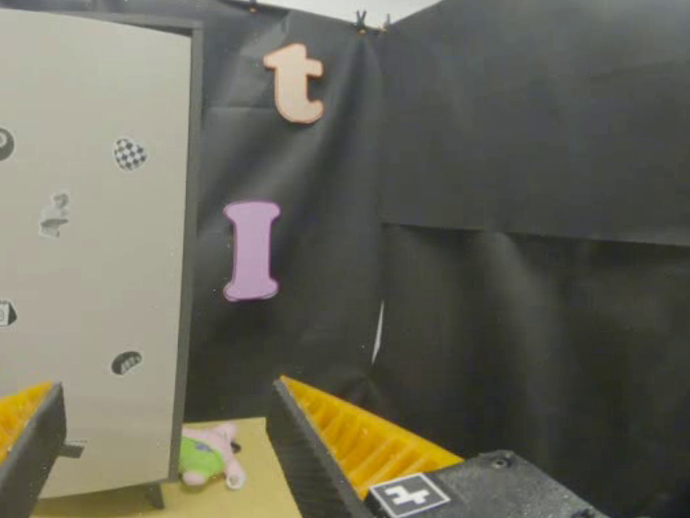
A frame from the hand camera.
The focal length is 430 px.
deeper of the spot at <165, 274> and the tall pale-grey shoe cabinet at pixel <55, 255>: The spot at <165, 274>
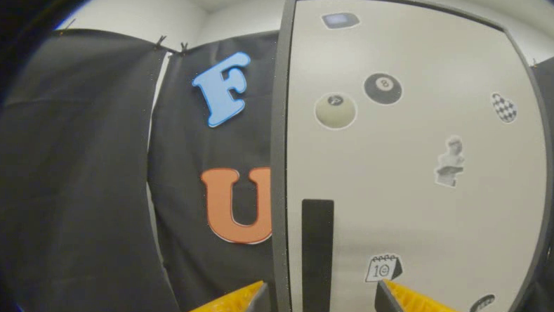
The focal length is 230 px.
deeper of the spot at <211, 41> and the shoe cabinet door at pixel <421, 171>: The spot at <211, 41>
